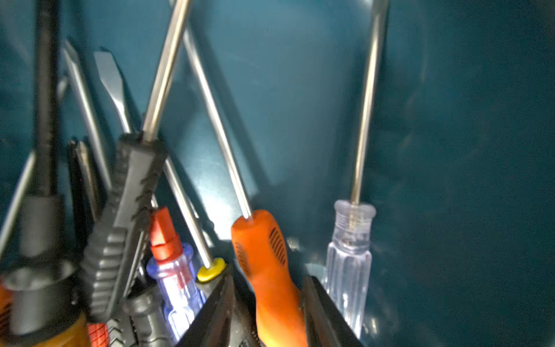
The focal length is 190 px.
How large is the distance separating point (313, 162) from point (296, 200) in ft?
0.062

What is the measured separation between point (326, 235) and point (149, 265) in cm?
9.9

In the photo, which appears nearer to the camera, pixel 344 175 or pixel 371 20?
pixel 371 20

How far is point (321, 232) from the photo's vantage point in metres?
0.095

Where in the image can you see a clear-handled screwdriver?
(350, 249)

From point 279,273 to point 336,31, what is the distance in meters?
0.096

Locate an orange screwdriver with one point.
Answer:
(261, 249)

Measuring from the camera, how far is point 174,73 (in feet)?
0.253

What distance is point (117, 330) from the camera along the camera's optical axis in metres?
0.124

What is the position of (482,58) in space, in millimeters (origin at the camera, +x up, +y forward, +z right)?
(35, 62, 68)

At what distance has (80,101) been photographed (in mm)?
88

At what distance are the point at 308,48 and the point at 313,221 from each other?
0.068 metres

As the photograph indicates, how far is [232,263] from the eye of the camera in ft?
0.369

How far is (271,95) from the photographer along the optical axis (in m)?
0.076

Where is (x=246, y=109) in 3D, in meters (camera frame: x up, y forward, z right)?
(0.025, 0.079, -0.010)

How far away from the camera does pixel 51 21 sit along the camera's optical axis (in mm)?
67

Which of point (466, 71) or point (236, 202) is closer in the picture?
point (466, 71)

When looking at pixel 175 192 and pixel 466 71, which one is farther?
pixel 175 192

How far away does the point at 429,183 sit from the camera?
79mm
